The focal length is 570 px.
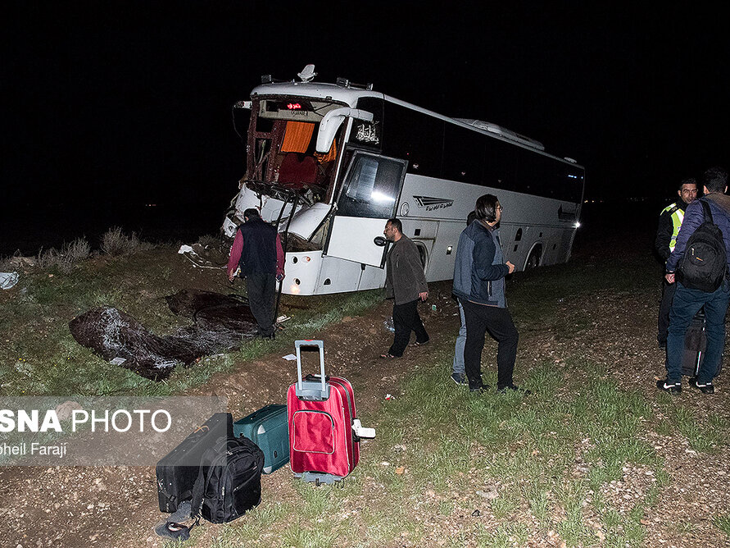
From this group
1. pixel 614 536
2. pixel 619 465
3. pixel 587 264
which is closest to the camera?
pixel 614 536

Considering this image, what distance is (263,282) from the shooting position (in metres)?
7.90

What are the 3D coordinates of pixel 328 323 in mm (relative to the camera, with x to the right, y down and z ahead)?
(-566, 776, 8926)

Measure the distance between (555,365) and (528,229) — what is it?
848 cm

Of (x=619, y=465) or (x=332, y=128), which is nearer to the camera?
(x=619, y=465)

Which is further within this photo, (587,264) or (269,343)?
(587,264)

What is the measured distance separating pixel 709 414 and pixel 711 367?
545 millimetres

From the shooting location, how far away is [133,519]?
4.52 metres

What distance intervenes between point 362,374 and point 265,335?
61.5 inches

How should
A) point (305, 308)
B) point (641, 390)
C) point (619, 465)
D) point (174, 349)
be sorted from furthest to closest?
point (305, 308) > point (174, 349) > point (641, 390) > point (619, 465)

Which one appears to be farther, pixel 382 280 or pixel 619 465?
pixel 382 280

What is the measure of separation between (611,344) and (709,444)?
107 inches

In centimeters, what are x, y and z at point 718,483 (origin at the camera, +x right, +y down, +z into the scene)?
(270, 160, 443)

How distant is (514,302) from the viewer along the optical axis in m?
10.9

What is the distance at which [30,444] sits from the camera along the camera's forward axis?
5320 millimetres

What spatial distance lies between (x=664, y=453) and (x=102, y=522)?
15.3ft

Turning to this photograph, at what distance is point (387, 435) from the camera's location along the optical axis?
219 inches

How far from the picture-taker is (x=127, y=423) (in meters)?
5.62

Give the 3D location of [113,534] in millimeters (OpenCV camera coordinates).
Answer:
(-1944, 2010, 4359)

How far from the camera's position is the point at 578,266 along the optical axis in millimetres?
15959

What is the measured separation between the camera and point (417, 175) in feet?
34.9

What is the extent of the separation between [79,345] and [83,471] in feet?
7.58

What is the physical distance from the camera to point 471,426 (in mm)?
5481
